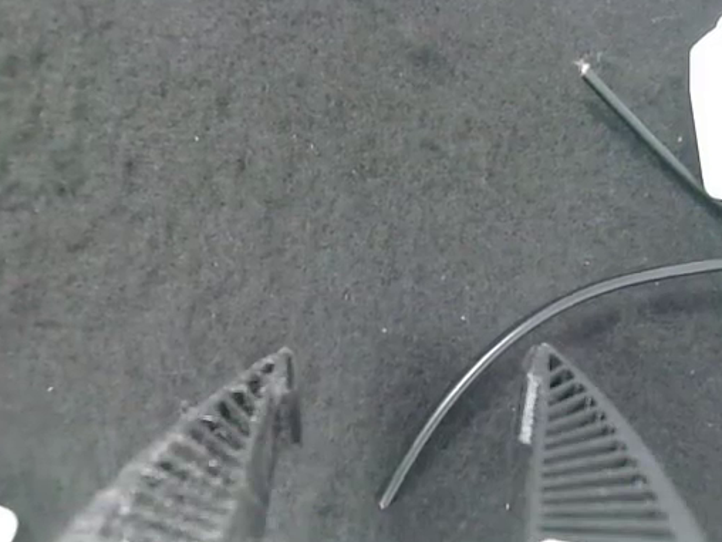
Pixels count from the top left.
> Tell me the distance from the viewpoint to the point at (x=198, y=53).
(A) 0.272 m
(B) 0.087 m
(C) 0.186 m
(D) 0.127 m
C
> Find the distance between the point at (x=385, y=73) and the camera.
(A) 0.087 m
(B) 0.186 m
B
> How far away from the viewer does the point at (x=360, y=347) sit?
(A) 0.163 m
(B) 0.108 m
A
> How far is the point at (x=94, y=215) from me, looking through this camera?
(A) 0.040 m
(B) 0.019 m
(C) 0.171 m
(D) 0.083 m
C
> Tell me how far into the scene the point at (x=272, y=91) sits, measured from the camera.
(A) 0.127 m
(B) 0.183 m
B
> From the viewpoint of this shot, is the point at (x=383, y=141) under 0.4 m away?
(A) Yes
(B) No
A
